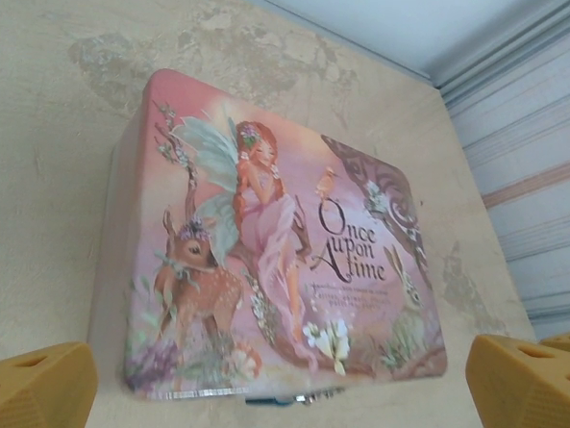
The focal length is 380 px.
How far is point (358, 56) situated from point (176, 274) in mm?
512

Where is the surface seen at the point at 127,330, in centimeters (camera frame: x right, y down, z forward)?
(-6.6, 4.9, 15.4)

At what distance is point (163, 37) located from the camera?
342mm

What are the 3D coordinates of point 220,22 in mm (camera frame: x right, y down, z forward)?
(-69, -206, 401)

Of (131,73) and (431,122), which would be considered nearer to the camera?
(131,73)

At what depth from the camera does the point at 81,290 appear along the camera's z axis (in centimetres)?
22.4

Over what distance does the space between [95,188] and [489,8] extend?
760 millimetres

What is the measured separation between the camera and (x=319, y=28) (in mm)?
551

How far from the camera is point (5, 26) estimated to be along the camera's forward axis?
0.831 ft

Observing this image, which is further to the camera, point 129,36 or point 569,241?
point 569,241

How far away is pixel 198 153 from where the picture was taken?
20.9 cm

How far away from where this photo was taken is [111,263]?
0.20 metres

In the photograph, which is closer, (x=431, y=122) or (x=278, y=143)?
(x=278, y=143)

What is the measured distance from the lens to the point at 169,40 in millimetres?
345

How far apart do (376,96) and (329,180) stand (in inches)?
13.51

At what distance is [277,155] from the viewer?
0.25 metres

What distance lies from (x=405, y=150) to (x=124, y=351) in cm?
50.2

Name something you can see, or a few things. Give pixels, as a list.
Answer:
- padlock (276, 400)
